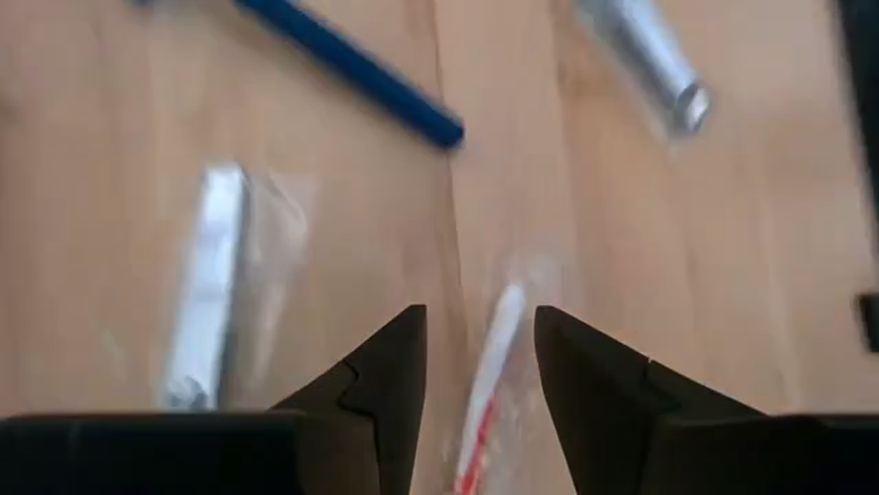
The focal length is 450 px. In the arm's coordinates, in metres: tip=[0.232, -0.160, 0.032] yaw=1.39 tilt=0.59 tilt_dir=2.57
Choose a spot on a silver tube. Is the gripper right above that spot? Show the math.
Silver tube: at (646, 58)
Where the gripper would land: (442, 332)
Gap right in the picture ≈ 0.080 m
Gap up in the picture ≈ 0.107 m
Picture right, in the arm's axes = (cos(yaw), sin(yaw)) = (cos(1.39), sin(1.39)) = (0.180, 0.984)
Picture up, in the arm's axes = (-sin(yaw), cos(yaw)) = (-0.984, 0.180)
Move = gap right × picture right + gap up × picture up = 0.080 × (0.180, 0.984) + 0.107 × (-0.984, 0.180) = (-0.091, 0.098) m
Goal = tip + move = (0.232, -0.160) + (-0.091, 0.098) = (0.141, -0.062) m
Distance to move = √((-0.091)² + 0.098²) = 0.134 m
Lined up (within 0.02 m)? 0.134 ≥ 0.02, so no
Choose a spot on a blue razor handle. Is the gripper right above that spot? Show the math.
Blue razor handle: at (360, 68)
Where the gripper would land: (442, 332)
Gap right in the picture ≈ -0.031 m
Gap up in the picture ≈ 0.084 m
Picture right, in the arm's axes = (cos(yaw), sin(yaw)) = (cos(1.39), sin(1.39)) = (0.180, 0.984)
Picture up, in the arm's axes = (-sin(yaw), cos(yaw)) = (-0.984, 0.180)
Move = gap right × picture right + gap up × picture up = -0.031 × (0.180, 0.984) + 0.084 × (-0.984, 0.180) = (-0.088, -0.015) m
Goal = tip + move = (0.232, -0.160) + (-0.088, -0.015) = (0.144, -0.175) m
Distance to move = √((-0.088)² + (-0.015)²) = 0.089 m
Lined up (within 0.02 m)? 0.089 ≥ 0.02, so no
